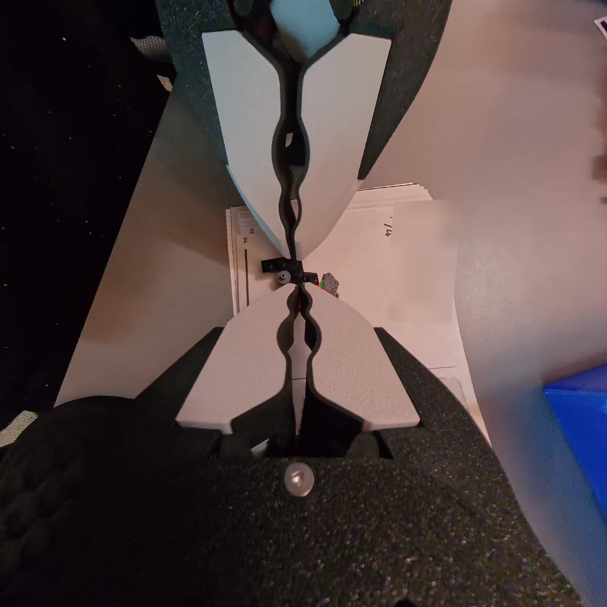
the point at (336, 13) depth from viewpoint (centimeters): 7.6
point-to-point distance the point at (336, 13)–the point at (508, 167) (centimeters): 15.4
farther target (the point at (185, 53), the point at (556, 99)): point at (556, 99)
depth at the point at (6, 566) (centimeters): 12.2
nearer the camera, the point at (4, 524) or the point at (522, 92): point at (4, 524)
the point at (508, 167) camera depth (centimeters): 16.7
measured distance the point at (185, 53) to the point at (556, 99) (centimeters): 23.6
